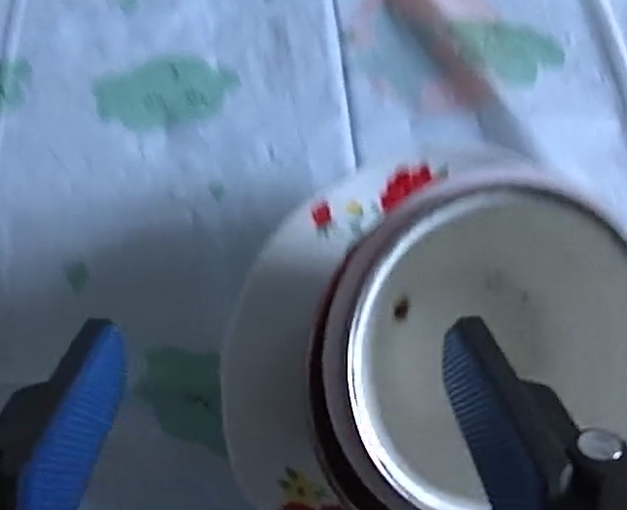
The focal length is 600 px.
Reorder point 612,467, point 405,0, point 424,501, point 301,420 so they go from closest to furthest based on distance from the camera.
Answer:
point 612,467
point 424,501
point 301,420
point 405,0

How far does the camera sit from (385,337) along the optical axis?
21.5cm

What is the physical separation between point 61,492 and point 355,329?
4.04 inches

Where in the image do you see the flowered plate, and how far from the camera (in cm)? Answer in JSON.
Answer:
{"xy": [270, 387], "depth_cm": 21.1}

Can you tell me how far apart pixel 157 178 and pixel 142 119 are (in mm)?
34

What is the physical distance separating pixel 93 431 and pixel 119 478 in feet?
0.53

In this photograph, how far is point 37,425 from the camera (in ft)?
0.27

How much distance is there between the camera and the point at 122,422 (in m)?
0.25

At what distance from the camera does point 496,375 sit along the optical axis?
0.331 feet

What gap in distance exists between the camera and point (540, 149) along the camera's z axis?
28.5 cm

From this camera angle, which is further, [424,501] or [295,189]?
[295,189]

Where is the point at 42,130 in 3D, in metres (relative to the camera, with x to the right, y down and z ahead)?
(-0.140, -0.061, 0.280)

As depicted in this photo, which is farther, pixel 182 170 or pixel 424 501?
pixel 182 170

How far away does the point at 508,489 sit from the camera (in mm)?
86

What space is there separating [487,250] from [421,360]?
0.156 feet

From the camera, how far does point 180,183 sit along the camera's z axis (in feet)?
0.91

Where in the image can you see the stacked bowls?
(512, 343)

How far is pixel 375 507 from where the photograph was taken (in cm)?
16.9

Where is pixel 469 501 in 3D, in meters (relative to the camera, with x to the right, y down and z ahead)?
(0.050, 0.079, 0.174)
